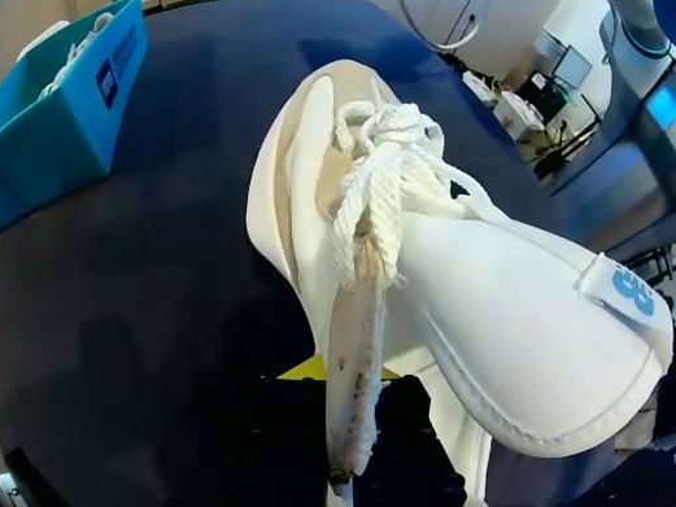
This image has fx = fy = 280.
[request] Identify whichever of point (317, 13) and point (497, 143) lies farther from the camera.
[reply] point (317, 13)
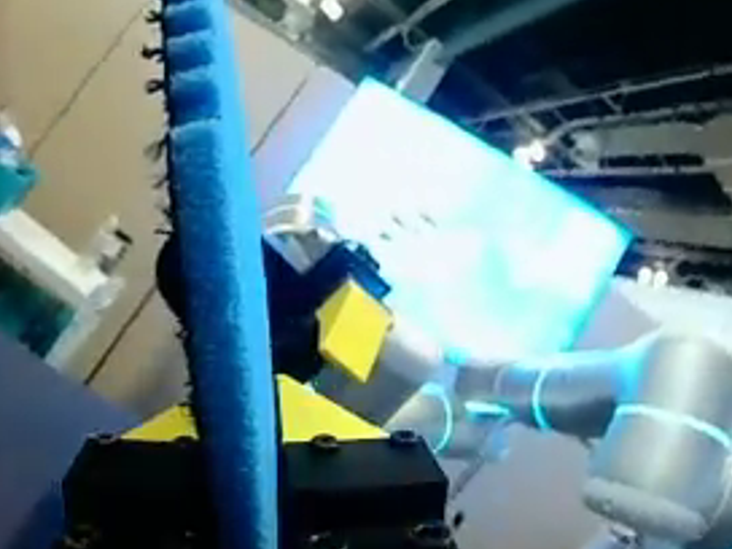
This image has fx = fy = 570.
[request] Identify whichever of point (625, 82) and point (477, 197) lies farther from the camera.
[reply] point (625, 82)
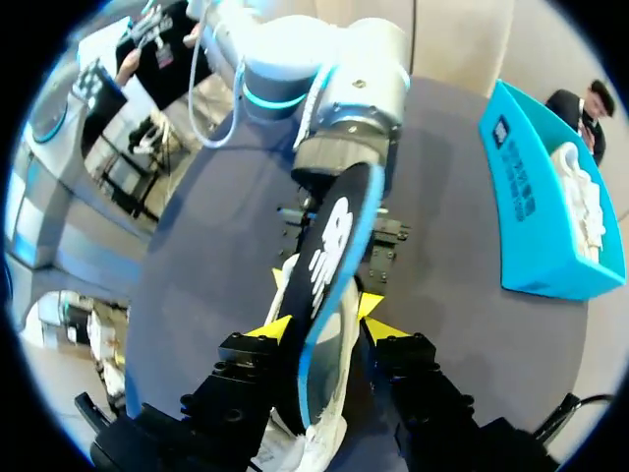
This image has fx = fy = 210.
[request] Identify whichever of point (223, 311) and point (468, 110) lies farther from the camera.
[reply] point (468, 110)
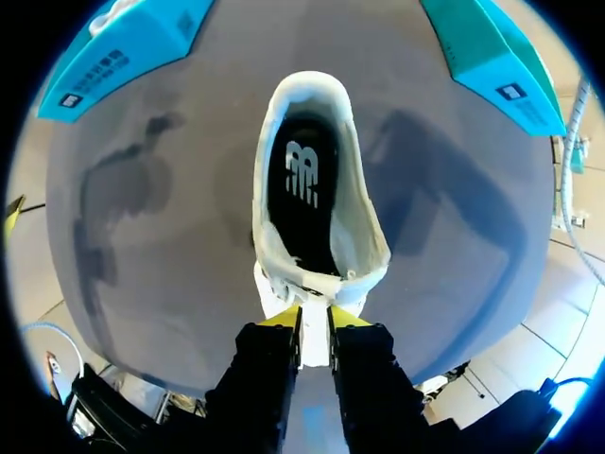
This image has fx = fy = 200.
[request] Identify whichever of the insole at (304, 203) and point (250, 254) lies farther from the camera.
[reply] point (250, 254)
